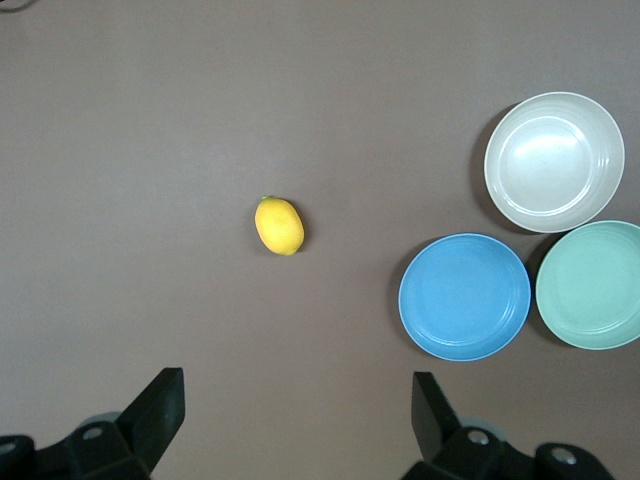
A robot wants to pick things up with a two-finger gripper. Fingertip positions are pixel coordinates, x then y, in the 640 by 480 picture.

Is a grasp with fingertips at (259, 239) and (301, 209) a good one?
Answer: Yes

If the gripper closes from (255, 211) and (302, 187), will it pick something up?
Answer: No

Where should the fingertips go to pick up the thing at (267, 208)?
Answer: [[256, 239], [304, 211]]

